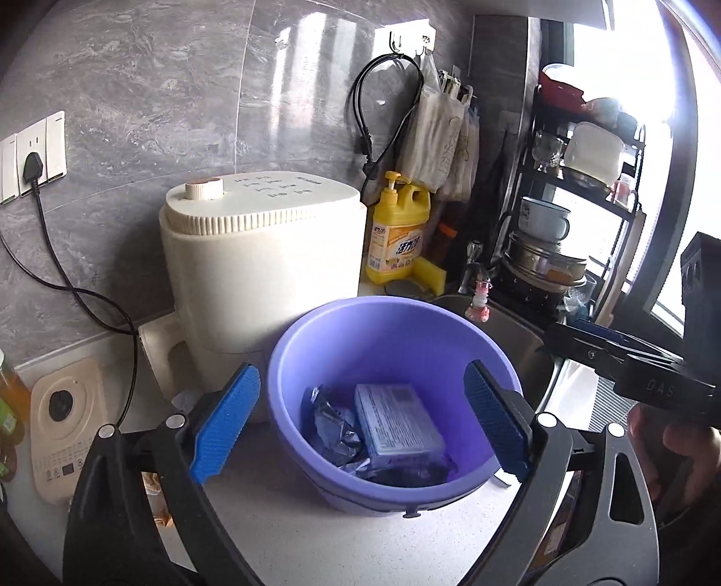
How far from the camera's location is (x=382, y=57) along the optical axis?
385 mm

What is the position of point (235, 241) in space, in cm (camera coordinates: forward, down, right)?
(17.7, -3.3, -8.6)

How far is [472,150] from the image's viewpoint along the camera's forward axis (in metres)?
0.558

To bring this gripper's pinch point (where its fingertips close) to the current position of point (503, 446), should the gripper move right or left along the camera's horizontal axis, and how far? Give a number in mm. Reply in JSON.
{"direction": "right", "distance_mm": 49}

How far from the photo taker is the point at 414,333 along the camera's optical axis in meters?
0.277

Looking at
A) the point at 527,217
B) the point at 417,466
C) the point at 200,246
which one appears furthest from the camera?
the point at 527,217

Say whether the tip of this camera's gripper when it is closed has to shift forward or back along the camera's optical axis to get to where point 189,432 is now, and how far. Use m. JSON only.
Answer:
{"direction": "back", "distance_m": 0.065}

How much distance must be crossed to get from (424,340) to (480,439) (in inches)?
4.60

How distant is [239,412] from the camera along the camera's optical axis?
0.091 m

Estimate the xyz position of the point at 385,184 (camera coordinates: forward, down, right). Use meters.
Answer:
(0.538, -0.214, 0.053)

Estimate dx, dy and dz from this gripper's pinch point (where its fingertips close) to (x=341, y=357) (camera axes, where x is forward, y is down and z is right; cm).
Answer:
(14.7, 3.5, -1.8)

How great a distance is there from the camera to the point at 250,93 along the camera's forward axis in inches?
11.88

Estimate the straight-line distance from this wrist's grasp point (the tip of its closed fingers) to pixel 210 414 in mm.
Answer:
74

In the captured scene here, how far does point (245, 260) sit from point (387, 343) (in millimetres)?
167

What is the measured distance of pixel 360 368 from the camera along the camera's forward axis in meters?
0.296

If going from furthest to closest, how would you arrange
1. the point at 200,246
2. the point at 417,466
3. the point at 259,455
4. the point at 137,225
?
the point at 137,225 > the point at 259,455 > the point at 417,466 > the point at 200,246

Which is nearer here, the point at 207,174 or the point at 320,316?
the point at 320,316

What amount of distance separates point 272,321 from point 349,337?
0.082m

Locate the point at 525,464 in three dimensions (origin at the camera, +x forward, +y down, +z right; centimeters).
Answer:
(5.9, 5.2, 4.9)

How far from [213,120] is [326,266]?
0.278 metres

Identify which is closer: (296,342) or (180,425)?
(180,425)

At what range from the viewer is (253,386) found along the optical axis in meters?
0.108

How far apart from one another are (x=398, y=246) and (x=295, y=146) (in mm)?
289

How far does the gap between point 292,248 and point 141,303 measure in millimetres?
318

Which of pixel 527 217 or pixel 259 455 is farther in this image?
pixel 527 217

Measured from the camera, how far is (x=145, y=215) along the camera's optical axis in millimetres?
288

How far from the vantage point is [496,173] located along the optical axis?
59.2cm
